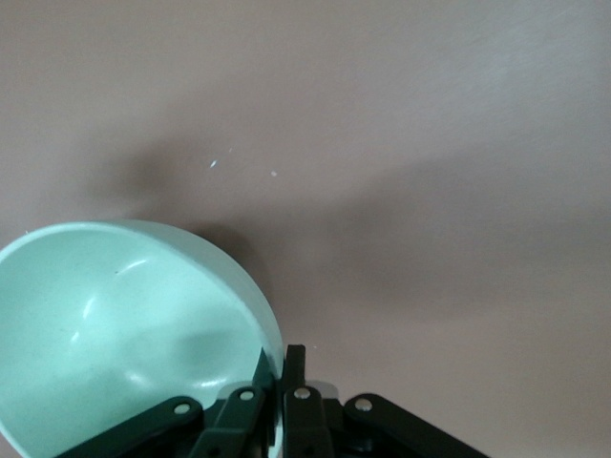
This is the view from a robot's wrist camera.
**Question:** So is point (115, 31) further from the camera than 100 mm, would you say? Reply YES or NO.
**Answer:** YES

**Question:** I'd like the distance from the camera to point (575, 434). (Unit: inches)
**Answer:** 12.8 in

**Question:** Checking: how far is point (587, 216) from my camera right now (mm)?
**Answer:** 287 mm

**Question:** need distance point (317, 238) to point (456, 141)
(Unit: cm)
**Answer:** 14.2 cm

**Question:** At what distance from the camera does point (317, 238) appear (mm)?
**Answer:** 336 mm

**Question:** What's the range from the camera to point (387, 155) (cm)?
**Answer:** 30.9 cm

